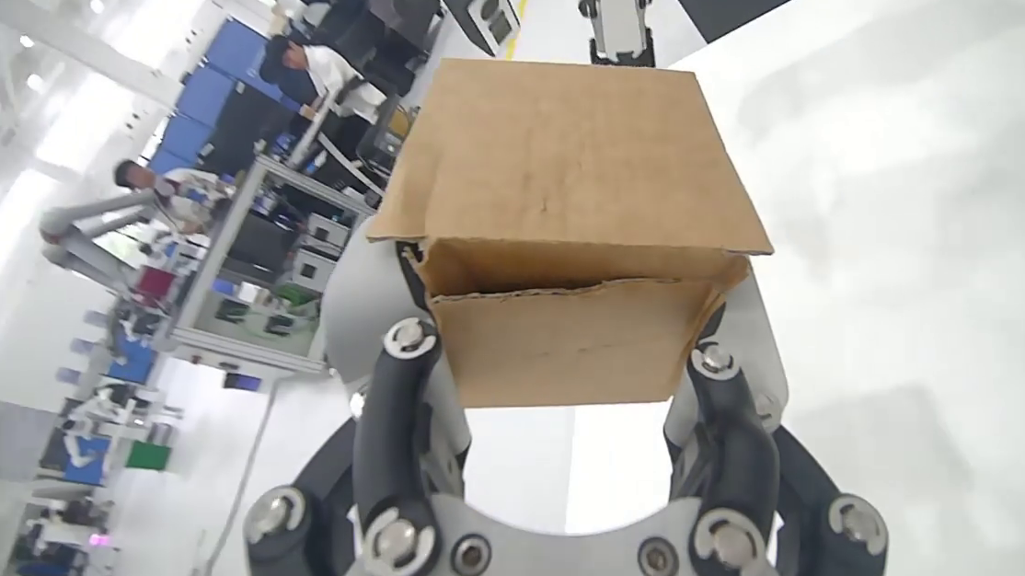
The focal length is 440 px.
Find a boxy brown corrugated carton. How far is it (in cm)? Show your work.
Location: (581, 215)
Edge pixels: (369, 233), (765, 233)
Size in the image = 765 - 369 = 396 px
Physical size ~ 8.1 cm
Distance from the camera = focal length * physical size / size in the image = 440 * 8.1 / 396 = 9.0 cm
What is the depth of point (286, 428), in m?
3.013
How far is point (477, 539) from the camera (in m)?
0.060
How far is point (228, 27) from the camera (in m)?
5.235
